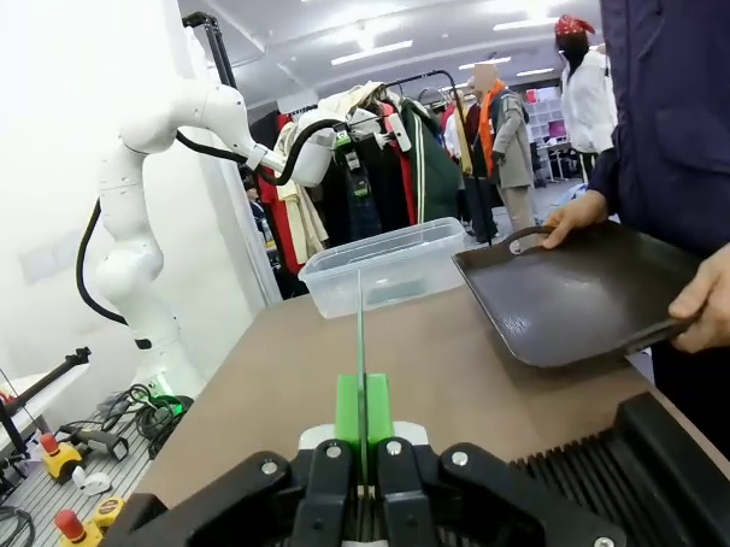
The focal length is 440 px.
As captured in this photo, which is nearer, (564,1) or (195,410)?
(195,410)

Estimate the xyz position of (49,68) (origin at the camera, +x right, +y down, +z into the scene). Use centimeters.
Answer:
(-172.9, -114.1, 174.3)

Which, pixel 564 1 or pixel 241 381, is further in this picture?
pixel 564 1

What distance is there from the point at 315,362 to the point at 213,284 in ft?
4.933

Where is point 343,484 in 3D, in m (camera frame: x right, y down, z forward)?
(-0.005, 0.049, 0.093)

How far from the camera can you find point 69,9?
1.654 m

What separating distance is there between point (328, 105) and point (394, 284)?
1482 mm

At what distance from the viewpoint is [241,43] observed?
3.545 m

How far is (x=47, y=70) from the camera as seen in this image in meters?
1.747

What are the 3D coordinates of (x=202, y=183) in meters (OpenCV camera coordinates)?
(-0.757, -0.422, 1.909)

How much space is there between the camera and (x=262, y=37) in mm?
3616

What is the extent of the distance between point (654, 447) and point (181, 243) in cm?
207.8

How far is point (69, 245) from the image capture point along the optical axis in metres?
2.009

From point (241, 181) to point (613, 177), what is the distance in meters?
2.043

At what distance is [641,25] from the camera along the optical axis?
391 mm

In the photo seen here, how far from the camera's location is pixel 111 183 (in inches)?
32.60

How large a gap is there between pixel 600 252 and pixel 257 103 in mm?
6171

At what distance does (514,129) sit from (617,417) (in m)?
3.100

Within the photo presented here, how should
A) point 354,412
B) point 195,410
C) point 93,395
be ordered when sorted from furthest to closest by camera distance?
point 93,395, point 195,410, point 354,412

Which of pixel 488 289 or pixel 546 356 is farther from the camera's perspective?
pixel 488 289

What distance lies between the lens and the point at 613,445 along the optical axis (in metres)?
0.285

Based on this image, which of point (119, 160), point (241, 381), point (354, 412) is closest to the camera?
point (354, 412)

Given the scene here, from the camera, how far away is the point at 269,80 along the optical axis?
513.3cm
